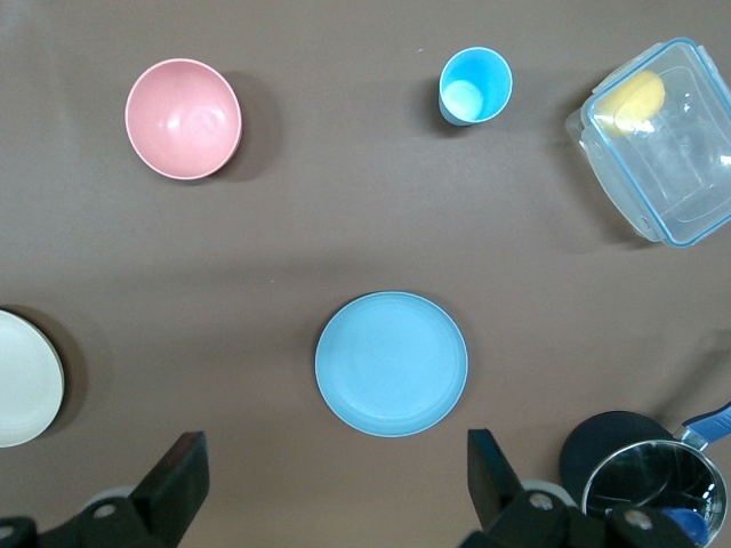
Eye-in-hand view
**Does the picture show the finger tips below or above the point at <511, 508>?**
Above.

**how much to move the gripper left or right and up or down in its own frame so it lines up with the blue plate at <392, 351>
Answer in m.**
right 0.047; down 0.090

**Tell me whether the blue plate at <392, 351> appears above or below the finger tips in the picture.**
Above.

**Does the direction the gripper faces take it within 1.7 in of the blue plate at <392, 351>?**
No.

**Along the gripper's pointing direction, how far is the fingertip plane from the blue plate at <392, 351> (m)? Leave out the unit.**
0.421

